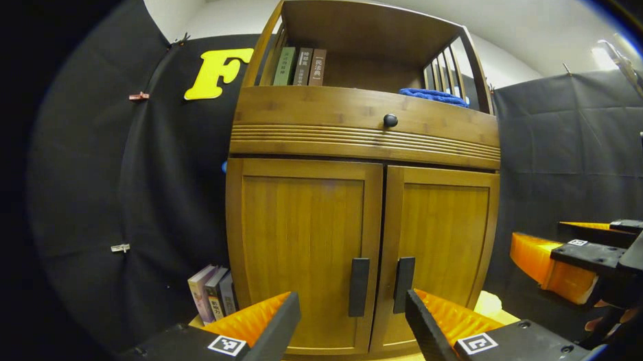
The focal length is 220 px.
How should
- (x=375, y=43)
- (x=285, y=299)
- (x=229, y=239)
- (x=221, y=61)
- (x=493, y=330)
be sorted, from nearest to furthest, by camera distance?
(x=493, y=330)
(x=285, y=299)
(x=229, y=239)
(x=375, y=43)
(x=221, y=61)

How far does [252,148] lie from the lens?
0.370 m

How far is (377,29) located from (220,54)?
2.396 feet

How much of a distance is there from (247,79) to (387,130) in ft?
1.031

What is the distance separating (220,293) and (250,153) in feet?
1.512

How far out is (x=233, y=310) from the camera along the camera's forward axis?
19.47 inches

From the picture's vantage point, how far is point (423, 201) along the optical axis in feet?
1.257

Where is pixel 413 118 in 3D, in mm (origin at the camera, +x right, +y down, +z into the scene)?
(172, -138, 377)

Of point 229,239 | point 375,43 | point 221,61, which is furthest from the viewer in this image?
point 221,61

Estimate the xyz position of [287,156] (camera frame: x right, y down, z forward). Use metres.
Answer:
(-0.060, -0.048, 0.382)

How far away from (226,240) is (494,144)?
3.081ft

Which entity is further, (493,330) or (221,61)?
(221,61)

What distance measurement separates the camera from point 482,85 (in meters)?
0.401

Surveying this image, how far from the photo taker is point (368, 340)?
1.260ft

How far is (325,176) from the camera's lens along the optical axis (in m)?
0.376

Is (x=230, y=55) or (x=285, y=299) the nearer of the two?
(x=285, y=299)

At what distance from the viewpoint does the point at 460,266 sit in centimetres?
38.2

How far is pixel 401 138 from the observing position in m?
0.374

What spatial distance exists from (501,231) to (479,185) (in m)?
0.865

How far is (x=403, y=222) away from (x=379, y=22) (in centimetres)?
70.1

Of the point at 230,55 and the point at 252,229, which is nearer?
the point at 252,229

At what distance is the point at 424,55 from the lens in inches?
26.35

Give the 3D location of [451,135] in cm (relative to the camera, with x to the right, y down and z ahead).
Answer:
(25.4, -10.6, 37.1)
